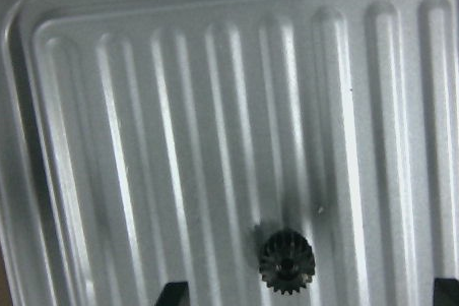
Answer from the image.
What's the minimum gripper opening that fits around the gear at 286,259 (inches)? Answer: 0.8 inches
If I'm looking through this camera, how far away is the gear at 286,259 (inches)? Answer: 7.1 inches
